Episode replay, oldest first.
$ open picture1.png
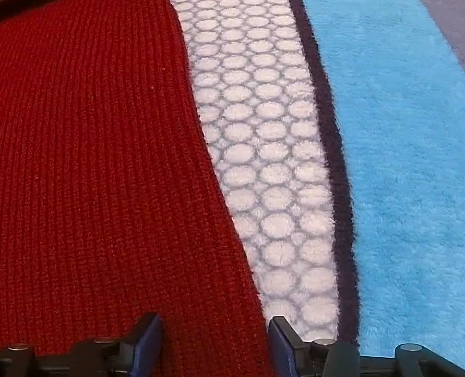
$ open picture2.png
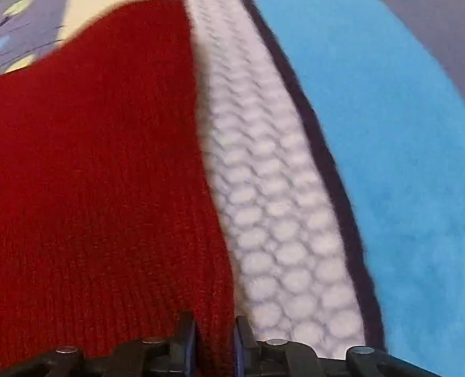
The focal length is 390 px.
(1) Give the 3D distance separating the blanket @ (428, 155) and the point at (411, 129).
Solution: Approximately 2 cm.
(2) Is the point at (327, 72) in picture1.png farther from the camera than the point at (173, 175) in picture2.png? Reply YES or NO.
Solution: YES.
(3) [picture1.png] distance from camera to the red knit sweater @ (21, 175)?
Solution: Approximately 19 cm.
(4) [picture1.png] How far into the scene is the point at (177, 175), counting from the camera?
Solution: Approximately 17 cm.
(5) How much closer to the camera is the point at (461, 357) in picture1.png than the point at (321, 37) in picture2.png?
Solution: 13 cm.
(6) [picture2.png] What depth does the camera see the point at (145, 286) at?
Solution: Approximately 16 cm.
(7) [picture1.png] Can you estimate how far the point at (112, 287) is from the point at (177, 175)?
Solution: Approximately 6 cm.
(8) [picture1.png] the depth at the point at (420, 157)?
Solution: Approximately 20 cm.
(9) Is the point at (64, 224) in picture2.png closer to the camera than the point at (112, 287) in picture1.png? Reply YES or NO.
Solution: NO.
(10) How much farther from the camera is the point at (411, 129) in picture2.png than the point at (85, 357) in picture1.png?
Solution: 13 cm.
